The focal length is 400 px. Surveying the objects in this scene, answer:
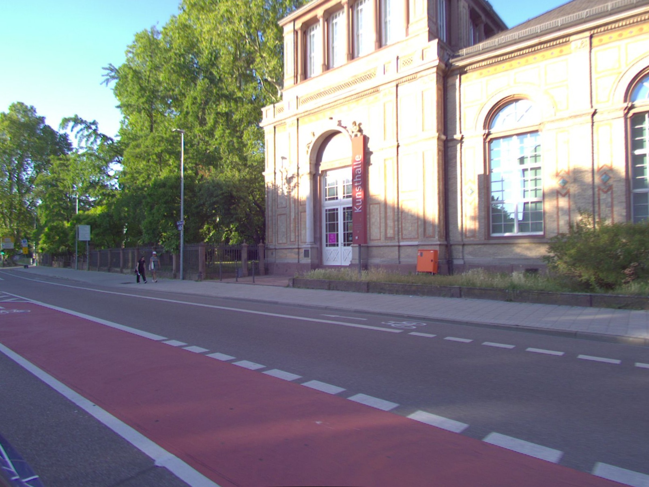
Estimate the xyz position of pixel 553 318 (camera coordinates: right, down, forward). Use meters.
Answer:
(4.92, 1.57, 8.78)

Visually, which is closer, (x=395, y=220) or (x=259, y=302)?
(x=259, y=302)

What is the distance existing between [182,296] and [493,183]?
14.0 metres

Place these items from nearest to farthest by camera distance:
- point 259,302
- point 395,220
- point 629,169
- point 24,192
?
point 259,302 < point 629,169 < point 395,220 < point 24,192

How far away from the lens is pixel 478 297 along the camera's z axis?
12097mm

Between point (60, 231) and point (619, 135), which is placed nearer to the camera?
point (619, 135)

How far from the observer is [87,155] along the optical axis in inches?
1296

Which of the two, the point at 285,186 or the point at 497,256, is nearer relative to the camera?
the point at 497,256

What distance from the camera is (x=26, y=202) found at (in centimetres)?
7107

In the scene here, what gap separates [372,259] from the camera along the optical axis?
20458 millimetres

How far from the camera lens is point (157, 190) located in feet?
81.1

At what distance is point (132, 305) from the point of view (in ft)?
43.0

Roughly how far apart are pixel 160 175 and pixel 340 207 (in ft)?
45.9

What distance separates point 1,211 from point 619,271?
86656 millimetres

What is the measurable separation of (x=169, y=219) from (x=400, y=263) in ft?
47.8

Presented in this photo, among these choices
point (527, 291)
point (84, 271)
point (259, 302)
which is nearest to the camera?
point (527, 291)

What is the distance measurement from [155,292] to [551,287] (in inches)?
623

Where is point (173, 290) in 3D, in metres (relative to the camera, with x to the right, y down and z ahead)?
(-7.06, 2.15, 18.86)

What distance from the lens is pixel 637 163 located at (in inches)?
583

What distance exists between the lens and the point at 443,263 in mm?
17955

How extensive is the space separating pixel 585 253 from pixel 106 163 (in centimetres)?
3513

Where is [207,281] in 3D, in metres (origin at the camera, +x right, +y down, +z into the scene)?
(-6.40, 1.99, 22.10)

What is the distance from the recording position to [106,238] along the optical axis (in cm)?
4241
